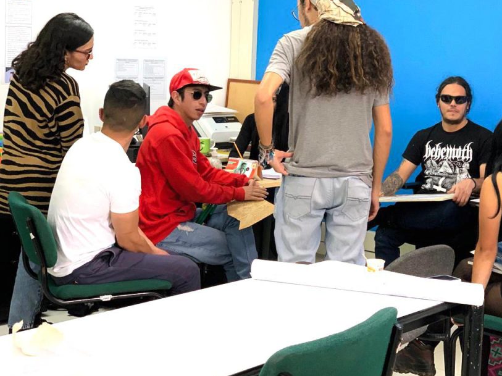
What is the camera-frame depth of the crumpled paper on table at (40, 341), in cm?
166.0
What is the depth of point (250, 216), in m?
3.645
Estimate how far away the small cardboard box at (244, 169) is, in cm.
398.6
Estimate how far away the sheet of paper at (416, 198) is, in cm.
384.4
